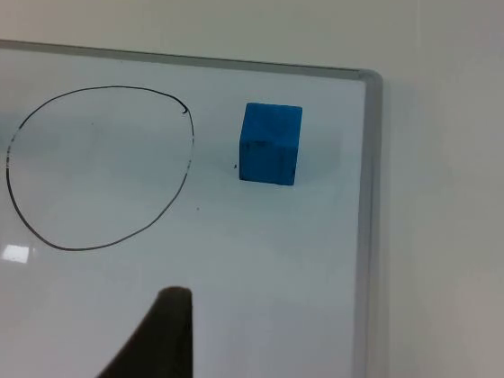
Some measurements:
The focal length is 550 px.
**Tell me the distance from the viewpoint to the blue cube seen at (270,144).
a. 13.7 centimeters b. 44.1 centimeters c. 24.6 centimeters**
b. 44.1 centimeters

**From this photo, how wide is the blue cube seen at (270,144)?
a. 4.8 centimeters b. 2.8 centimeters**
a. 4.8 centimeters

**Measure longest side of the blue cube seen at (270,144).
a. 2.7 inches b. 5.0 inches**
a. 2.7 inches

